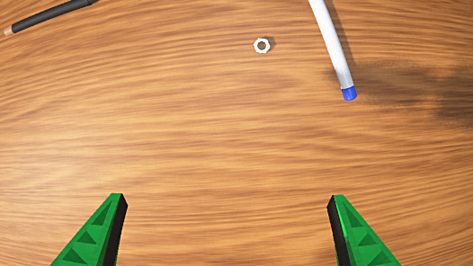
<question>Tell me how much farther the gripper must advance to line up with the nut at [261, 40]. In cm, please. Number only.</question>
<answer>11.9</answer>
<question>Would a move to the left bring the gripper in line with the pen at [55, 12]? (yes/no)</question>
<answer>yes</answer>
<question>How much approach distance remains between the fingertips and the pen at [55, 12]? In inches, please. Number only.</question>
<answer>5.5</answer>
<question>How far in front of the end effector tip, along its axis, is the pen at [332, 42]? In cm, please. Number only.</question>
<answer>11.4</answer>
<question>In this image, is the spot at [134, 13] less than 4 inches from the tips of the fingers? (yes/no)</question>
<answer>no</answer>
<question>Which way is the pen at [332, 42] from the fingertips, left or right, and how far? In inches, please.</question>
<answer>right by 2.8</answer>
